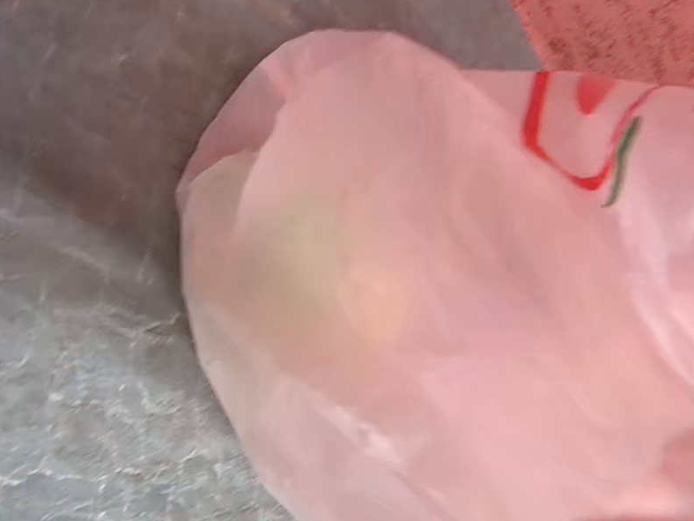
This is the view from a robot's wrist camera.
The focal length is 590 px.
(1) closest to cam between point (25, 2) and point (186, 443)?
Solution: point (25, 2)
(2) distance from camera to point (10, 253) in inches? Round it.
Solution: 9
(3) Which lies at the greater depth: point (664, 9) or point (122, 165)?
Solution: point (664, 9)
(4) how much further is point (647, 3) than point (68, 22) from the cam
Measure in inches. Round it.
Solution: 13
